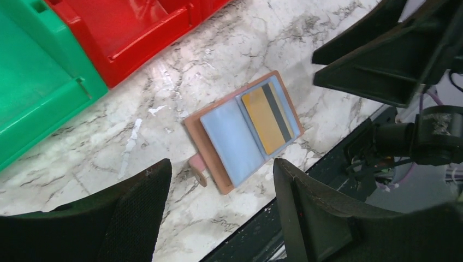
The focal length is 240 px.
State the lateral offset of the yellow-gold credit card at <261, 100> with respect to the gripper tips.

Right by 4.5 cm

Ignoring left-right and up-down, how far ahead of the fingers along the gripper's axis is the yellow-gold credit card at <261, 100>?

Around 15.3 cm

